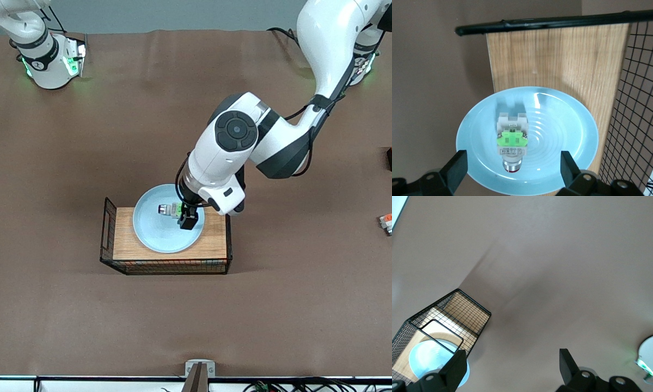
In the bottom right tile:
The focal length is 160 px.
In this camera frame, the fingers aim at the plate located at [427, 356] once they move down.
Looking through the camera, the rack located at [441, 322] is about 42.7 cm away.
The fingertips would draw even with the plate located at [427, 356] after a forward move of 29.7 cm.
Compared with the fingertips, the plate located at [427, 356] sits off to the side by 27.9 cm left.
The left/right displacement of the rack located at [441, 322] relative to the tool tip is 21.0 cm left.
